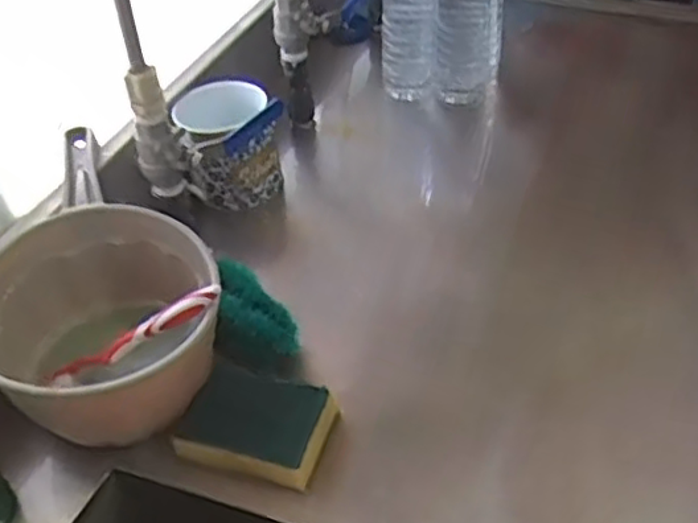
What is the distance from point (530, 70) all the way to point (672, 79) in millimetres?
258

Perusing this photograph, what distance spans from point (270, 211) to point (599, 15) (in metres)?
0.620

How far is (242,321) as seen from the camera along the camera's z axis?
0.641 m

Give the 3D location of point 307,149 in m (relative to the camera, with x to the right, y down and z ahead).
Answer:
(-0.047, -0.129, 0.909)

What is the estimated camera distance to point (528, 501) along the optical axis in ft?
1.749

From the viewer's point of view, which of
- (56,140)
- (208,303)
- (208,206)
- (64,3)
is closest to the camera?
(208,303)

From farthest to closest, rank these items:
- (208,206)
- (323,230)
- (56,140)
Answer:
(323,230)
(208,206)
(56,140)

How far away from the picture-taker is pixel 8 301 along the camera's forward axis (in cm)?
62.6

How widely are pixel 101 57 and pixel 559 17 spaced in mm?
740

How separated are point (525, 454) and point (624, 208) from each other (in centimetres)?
54.3

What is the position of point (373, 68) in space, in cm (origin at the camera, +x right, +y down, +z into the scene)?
(3.7, -28.0, 112.3)

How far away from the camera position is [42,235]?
62.4cm

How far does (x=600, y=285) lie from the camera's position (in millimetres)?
1005

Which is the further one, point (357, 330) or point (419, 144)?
point (419, 144)

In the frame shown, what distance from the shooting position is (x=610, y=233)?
102.4 cm

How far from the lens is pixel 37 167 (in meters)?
0.725

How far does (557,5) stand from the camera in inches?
45.80

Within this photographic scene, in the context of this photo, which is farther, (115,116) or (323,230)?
(323,230)

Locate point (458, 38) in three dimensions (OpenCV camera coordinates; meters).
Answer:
(0.127, -0.258, 0.891)

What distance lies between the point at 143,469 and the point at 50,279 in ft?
0.566

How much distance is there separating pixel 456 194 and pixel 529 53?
0.895 feet

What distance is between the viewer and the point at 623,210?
99.9 centimetres

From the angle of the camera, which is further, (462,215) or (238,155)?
(462,215)
